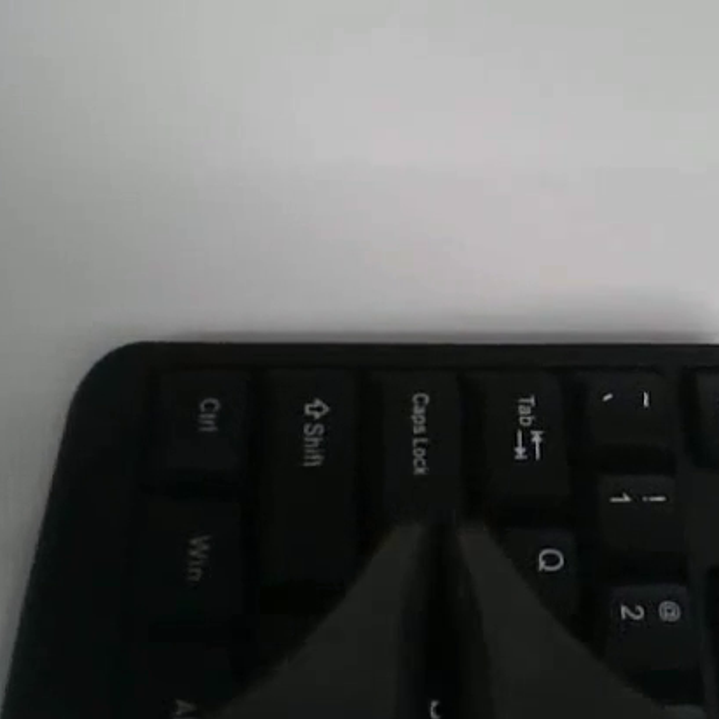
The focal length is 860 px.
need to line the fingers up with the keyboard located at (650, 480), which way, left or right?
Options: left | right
right
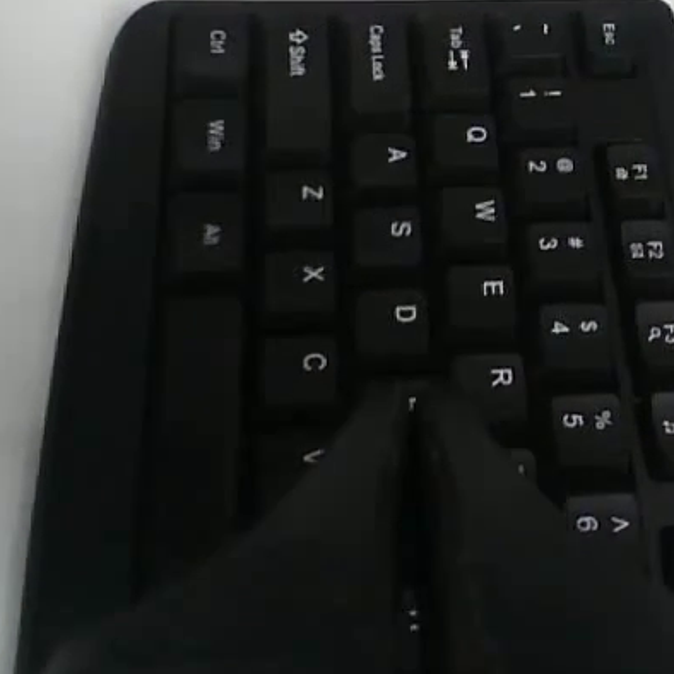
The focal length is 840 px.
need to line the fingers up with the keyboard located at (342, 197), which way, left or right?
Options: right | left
left
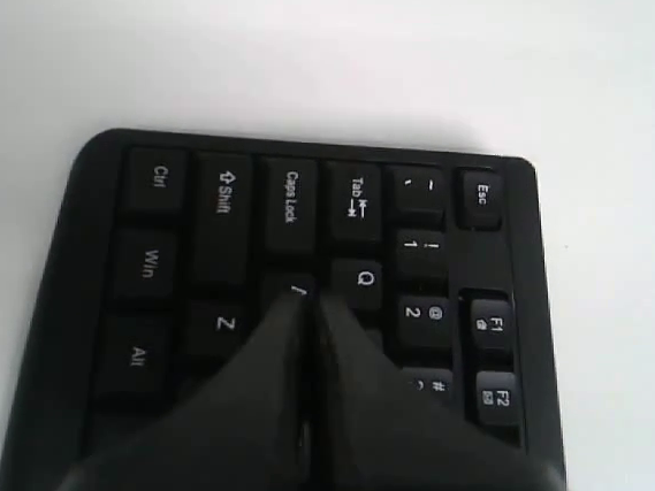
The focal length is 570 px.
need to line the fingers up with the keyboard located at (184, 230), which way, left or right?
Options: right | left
left
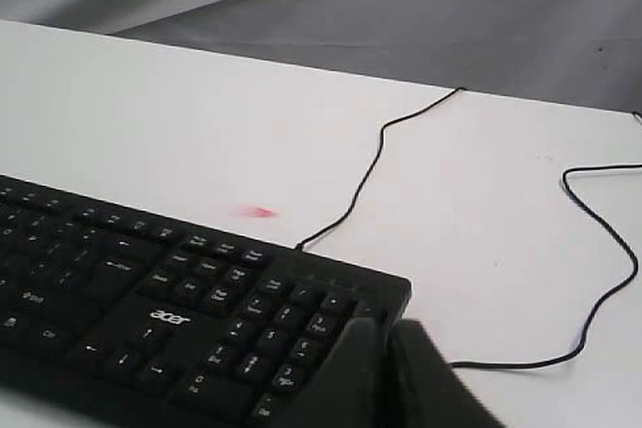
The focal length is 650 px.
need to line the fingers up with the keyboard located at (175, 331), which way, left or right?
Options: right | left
left
